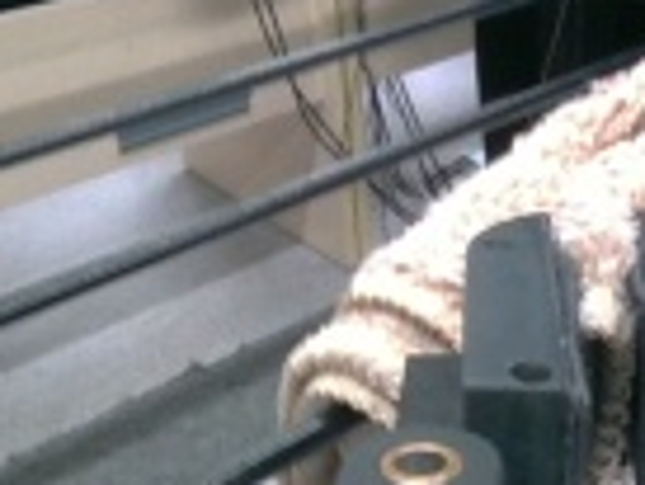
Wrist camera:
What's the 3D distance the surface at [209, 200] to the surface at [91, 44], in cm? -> about 69.3 centimetres
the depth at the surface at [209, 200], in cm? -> about 207.9 centimetres
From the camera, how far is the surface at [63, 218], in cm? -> about 206.4 centimetres
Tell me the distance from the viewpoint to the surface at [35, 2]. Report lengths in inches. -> about 38.9 inches
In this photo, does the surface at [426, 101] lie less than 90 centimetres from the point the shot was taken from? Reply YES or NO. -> NO
